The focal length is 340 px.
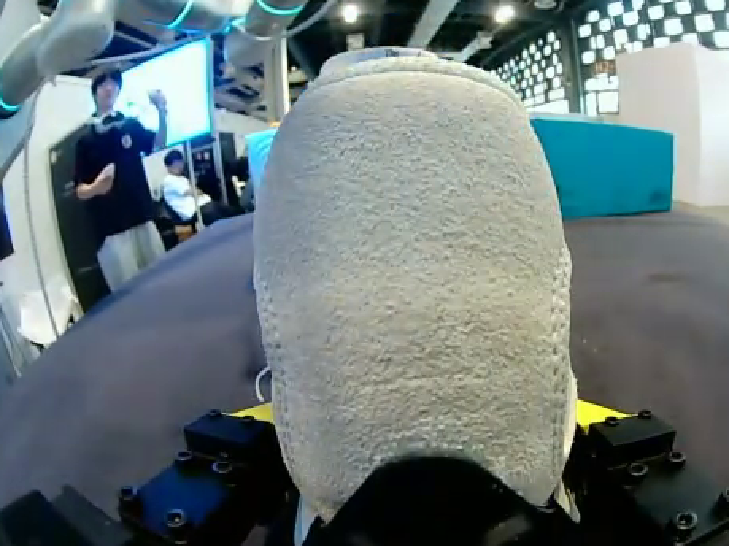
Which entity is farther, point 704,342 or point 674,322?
point 674,322

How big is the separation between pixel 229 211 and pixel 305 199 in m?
3.437

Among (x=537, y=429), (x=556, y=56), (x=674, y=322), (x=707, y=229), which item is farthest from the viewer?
(x=556, y=56)

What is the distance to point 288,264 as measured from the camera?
68 mm

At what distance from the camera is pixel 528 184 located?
0.063 metres

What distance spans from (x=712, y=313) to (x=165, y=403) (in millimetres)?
362

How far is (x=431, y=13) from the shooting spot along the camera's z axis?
4663mm

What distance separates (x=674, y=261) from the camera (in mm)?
216

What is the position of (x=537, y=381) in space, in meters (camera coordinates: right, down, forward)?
(0.034, 0.022, 0.059)

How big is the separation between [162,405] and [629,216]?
0.572 meters

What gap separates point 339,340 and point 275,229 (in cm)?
2.7

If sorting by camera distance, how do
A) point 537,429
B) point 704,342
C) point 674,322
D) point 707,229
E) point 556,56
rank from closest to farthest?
point 537,429 → point 704,342 → point 674,322 → point 707,229 → point 556,56

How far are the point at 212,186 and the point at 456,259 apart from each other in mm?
4621

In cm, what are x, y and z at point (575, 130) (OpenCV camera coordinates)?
(26.2, -18.8, 33.8)

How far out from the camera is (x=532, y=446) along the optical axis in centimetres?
5.6

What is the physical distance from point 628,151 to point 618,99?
573.1 cm

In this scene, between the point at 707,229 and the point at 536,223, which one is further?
the point at 707,229

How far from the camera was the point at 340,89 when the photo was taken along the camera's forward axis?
2.64 inches

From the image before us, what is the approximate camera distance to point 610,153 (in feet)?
1.144

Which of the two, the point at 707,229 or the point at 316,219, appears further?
the point at 707,229

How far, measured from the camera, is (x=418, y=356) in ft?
0.194

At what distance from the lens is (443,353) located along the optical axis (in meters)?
0.059

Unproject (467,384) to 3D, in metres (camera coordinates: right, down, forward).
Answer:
(0.019, 0.021, 0.058)
